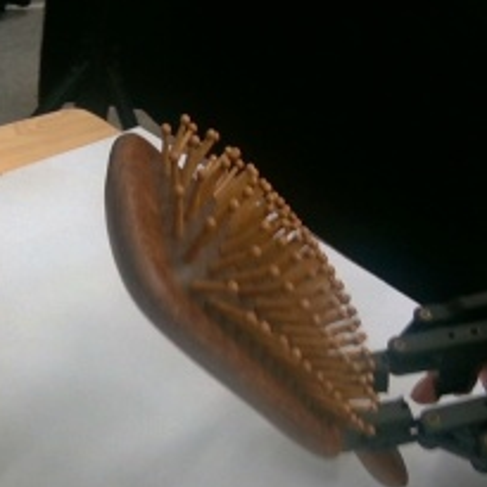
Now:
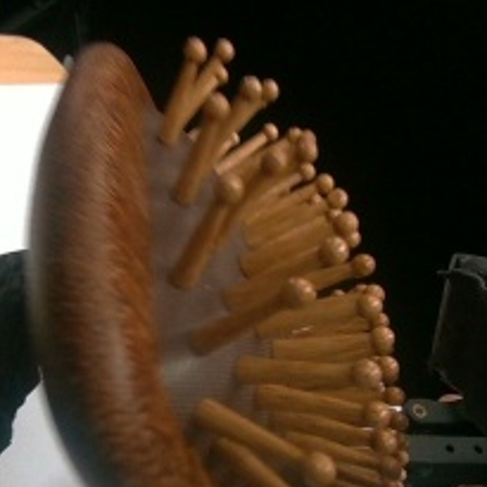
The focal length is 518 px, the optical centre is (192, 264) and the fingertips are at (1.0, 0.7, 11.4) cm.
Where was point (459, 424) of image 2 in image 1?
[459, 316]
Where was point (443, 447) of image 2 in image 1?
[445, 335]
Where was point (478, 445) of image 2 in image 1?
[475, 328]
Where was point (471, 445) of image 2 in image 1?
[469, 329]
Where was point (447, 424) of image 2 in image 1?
[448, 319]
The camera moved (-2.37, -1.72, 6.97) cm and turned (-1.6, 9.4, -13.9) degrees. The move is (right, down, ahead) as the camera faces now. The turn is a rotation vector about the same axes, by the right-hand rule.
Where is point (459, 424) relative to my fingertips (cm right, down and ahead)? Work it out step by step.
Match in image 1: (459, 316)
Lens distortion: small
With the camera's turn undone = (459, 316) rotated by (1.6, -9.4, 13.9) degrees = (342, 347)
Parallax in x = 342 − 459 = -117 px
Pixels from centre = 342 − 192 = 150 px
Depth = (focal length × move right − pixels from centre × move ahead) ÷ parallax = (518 × (-2.37) − 150 × 6.97) ÷ (-117) = (-1227.66 − 1045.5) ÷ (-117) = -2273.16 ÷ (-117) = 19.4 cm
Right of the camera ≈ 10.1 cm
Down from the camera ≈ 6.1 cm
Offset = (right, down, depth) − fingertips = (10.1, 6.1, 19.4) − (1.0, 0.7, 11.4) = (9.1, 5.4, 8.0) cm
If I closed now, would that point be between the fingertips? no
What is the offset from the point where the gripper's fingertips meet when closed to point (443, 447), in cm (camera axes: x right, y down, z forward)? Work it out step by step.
Match in image 1: (445, 335)
Lens distortion: small
With the camera's turn undone = (445, 335) rotated by (1.6, -9.4, 13.9) degrees = (326, 362)
Parallax in x = 326 − 443 = -117 px
Pixels from centre = 326 − 192 = 134 px
Depth = (focal length × move right − pixels from centre × move ahead) ÷ parallax = (518 × (-2.37) − 134 × 6.97) ÷ (-117) = (-1227.66 − 933.98) ÷ (-117) = -2161.64 ÷ (-117) = 18.5 cm
Right of the camera = (x − centre x) × depth ÷ focal length = (443 − 192) × 18.5 ÷ 518 = 9.0 cm
Down from the camera = (y − centre y) × depth ÷ focal length = (447 − 264) × 18.5 ÷ 518 = 6.5 cm
Offset = (right, down, depth) − fingertips = (9.0, 6.5, 18.5) − (1.0, 0.7, 11.4) = (8.0, 5.8, 7.1) cm
If I closed now, would that point be between the fingertips? no
